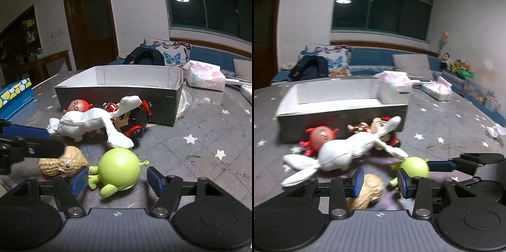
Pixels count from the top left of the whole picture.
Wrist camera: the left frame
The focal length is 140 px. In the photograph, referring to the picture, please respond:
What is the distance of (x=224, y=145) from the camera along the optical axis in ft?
0.676

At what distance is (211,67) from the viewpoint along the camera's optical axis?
37.9 cm

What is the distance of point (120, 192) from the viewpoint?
16.2cm

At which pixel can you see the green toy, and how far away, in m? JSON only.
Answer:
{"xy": [119, 170], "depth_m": 0.142}

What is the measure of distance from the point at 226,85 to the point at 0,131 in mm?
639

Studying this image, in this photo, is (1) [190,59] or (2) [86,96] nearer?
(2) [86,96]

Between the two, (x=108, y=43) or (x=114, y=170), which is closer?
(x=114, y=170)

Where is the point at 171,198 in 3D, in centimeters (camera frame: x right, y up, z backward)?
(2.5, -3.8, -6.6)

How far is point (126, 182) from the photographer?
141mm

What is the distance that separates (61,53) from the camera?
2148mm

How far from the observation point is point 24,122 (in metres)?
0.341

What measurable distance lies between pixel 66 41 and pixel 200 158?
110.47 inches

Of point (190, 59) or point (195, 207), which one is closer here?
point (195, 207)

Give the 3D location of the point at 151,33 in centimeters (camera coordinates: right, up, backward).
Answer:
(38.8, 132.2, -173.5)

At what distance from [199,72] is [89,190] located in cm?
42.4

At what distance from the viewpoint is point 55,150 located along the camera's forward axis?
123 millimetres

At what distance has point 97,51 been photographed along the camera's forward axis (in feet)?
7.705

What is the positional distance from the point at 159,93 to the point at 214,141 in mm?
126
